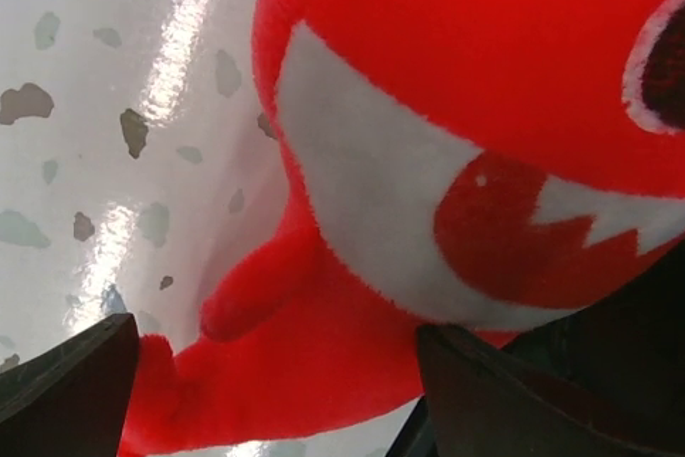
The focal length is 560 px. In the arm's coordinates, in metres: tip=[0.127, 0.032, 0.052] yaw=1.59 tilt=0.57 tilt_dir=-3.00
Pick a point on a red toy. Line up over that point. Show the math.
Red toy: pixel (491, 87)
Where the gripper would land: (275, 326)
Offset right in the image ≈ 0.037 m
Offset up in the image ≈ 0.061 m
Image right, in the arm's axes = (cos(yaw), sin(yaw)) = (cos(1.59), sin(1.59)) = (-0.019, 1.000)
Image up, in the arm's axes = (-sin(yaw), cos(yaw)) = (-1.000, -0.019)
Move = offset right × image right + offset up × image up = 0.037 × (-0.019, 1.000) + 0.061 × (-1.000, -0.019) = (-0.062, 0.036) m
Goal = tip + move = (0.127, 0.032) + (-0.062, 0.036) = (0.065, 0.068) m
Distance to move = √((-0.062)² + 0.036²) = 0.072 m
Lined up before the move (within 0.02 m)? 0.072 ≥ 0.02, so no
